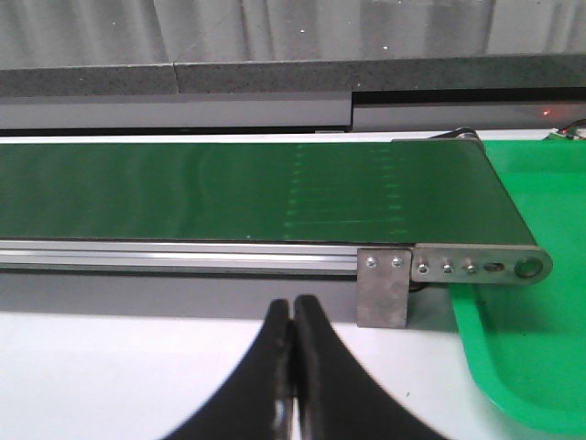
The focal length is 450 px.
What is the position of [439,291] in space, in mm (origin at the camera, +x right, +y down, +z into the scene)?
(109, 61, 342)

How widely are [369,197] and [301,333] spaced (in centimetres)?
24.5

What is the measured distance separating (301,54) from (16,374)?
45.4 cm

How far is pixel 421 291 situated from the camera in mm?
343

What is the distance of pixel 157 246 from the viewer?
303mm

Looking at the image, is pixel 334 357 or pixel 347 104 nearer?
pixel 334 357

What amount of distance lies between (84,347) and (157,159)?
167 millimetres

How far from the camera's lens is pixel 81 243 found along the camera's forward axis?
1.015ft

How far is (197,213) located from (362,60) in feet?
1.043

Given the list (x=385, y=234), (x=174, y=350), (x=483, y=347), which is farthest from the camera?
(x=174, y=350)

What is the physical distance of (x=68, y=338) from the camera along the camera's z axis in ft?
1.084

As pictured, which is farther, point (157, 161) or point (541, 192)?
point (541, 192)

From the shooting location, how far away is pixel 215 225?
0.311 metres

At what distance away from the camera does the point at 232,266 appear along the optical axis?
0.994 feet

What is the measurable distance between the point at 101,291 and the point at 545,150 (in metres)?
0.448

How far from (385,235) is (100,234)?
0.194 meters

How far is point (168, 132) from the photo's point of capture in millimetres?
633

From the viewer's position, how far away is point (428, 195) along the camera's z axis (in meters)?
0.327

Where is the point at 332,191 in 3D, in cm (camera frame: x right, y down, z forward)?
(2.8, -1.5, 34.0)

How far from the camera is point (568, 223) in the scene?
1.318 ft

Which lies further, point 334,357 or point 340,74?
point 340,74

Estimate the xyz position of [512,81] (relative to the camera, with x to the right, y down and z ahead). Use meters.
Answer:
(0.255, -0.153, 0.535)

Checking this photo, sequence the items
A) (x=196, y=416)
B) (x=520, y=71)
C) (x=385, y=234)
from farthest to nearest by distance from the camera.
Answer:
1. (x=520, y=71)
2. (x=385, y=234)
3. (x=196, y=416)
